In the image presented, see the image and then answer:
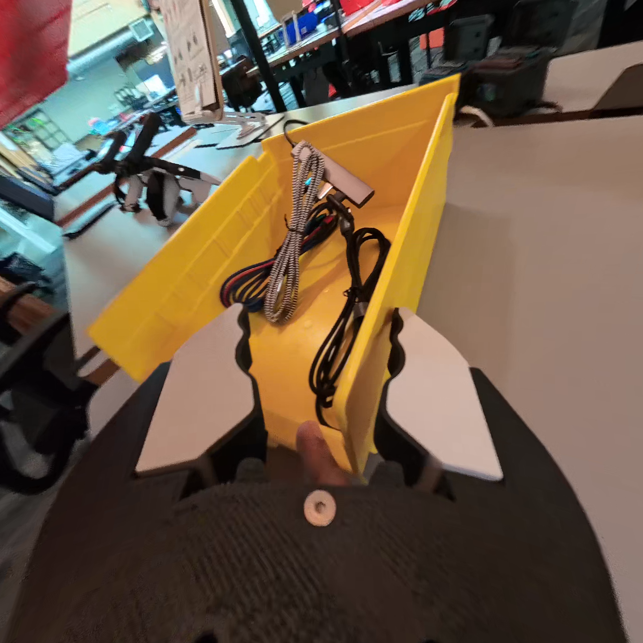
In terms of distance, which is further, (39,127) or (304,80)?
(39,127)

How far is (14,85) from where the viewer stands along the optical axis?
16.1 cm

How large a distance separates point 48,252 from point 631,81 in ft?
20.467

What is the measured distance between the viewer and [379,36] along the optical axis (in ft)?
4.889

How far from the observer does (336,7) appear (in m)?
1.456

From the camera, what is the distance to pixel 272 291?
0.817 feet

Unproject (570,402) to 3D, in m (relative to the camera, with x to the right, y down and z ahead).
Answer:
(0.137, 0.044, 0.148)

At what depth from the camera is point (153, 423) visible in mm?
69

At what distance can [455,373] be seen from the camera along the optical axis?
0.287 feet

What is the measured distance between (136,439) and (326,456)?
0.087 metres

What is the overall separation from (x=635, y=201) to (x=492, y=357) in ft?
0.565

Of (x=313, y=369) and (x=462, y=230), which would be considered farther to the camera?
(x=462, y=230)

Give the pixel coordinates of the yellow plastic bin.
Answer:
[410,243]

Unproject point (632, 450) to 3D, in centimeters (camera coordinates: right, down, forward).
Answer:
(14.8, 6.1, 12.8)

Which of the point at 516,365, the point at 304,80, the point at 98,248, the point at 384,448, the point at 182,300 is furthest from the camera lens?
the point at 304,80

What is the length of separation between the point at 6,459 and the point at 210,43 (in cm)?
101.0

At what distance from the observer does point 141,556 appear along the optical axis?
44 millimetres

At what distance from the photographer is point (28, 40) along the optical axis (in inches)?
5.56
